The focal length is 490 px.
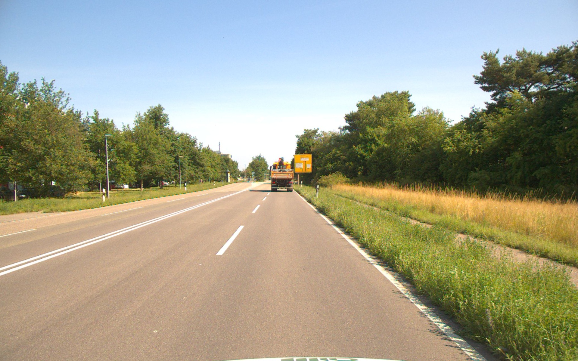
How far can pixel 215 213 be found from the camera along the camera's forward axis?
20284 mm

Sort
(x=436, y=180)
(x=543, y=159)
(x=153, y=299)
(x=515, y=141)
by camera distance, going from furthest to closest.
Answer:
1. (x=436, y=180)
2. (x=515, y=141)
3. (x=543, y=159)
4. (x=153, y=299)

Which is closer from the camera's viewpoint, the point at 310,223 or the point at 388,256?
the point at 388,256

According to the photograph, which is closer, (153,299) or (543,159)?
(153,299)

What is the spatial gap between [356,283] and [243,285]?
1657 millimetres

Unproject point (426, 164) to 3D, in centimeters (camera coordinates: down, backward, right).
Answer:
(-138, -5504, 1507)

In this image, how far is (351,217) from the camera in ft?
46.1

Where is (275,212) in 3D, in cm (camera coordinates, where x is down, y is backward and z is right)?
(147, -2152, -79)

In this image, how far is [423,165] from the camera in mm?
55371

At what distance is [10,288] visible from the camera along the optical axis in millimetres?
6523

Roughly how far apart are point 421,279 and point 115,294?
414 cm

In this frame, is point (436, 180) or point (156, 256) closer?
point (156, 256)

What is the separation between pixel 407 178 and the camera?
190ft

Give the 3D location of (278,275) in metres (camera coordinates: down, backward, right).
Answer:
(1.48, -7.73, -0.25)

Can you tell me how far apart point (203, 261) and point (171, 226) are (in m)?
6.26

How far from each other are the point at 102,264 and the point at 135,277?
1484 millimetres

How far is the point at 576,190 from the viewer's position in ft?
121

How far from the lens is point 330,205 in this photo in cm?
2050

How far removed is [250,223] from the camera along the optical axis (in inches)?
643

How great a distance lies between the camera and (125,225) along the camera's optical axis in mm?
15332

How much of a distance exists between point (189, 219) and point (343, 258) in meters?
9.49

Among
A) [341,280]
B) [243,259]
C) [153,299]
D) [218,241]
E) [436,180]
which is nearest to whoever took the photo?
[153,299]

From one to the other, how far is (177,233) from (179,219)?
14.3 feet
